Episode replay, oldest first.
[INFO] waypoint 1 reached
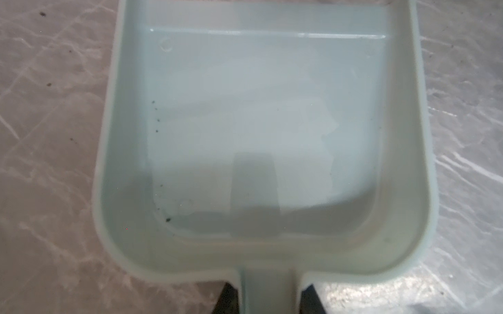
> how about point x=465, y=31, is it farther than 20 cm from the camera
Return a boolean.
false
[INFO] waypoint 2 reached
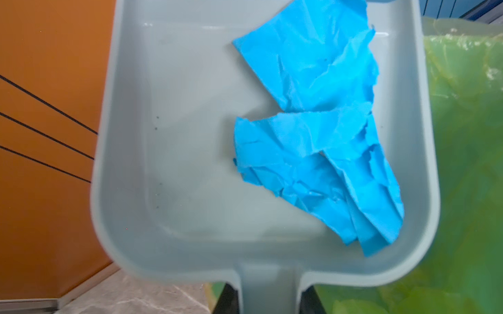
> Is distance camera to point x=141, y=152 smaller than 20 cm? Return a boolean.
true
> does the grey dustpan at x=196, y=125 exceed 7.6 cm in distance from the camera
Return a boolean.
true
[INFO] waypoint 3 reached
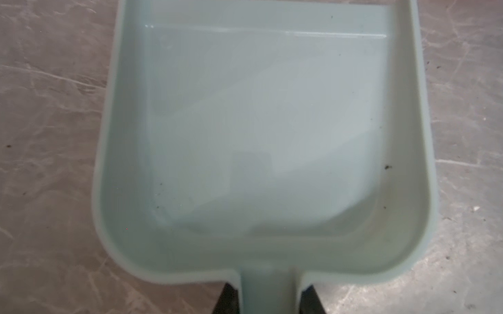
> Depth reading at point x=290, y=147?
about 10.5 cm
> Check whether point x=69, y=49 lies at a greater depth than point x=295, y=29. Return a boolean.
true
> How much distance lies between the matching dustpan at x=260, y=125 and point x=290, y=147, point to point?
about 1.7 cm
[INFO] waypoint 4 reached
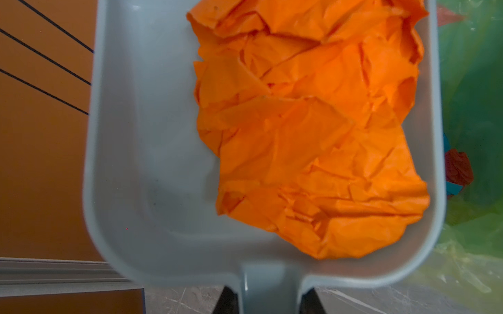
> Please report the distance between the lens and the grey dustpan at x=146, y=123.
about 11.0 cm
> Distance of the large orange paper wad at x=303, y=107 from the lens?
about 7.7 cm
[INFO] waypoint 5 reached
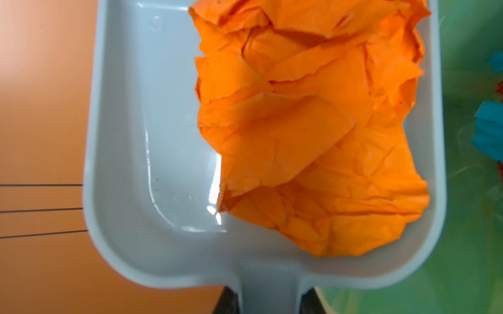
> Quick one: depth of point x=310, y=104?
about 8.1 cm
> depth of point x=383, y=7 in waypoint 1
about 10.7 cm
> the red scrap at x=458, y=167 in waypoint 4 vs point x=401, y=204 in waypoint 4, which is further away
the red scrap at x=458, y=167 in waypoint 4
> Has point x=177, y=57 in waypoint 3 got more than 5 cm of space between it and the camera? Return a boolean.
true
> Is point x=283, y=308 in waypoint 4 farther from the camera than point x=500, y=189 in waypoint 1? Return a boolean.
false
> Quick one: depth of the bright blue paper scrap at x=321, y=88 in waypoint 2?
about 9.7 cm
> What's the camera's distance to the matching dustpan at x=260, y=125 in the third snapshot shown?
about 10.8 cm
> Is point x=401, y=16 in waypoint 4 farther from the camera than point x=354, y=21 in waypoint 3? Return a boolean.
false
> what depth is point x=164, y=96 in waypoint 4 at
about 11.1 cm
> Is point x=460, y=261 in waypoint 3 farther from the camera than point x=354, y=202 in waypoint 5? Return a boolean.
true
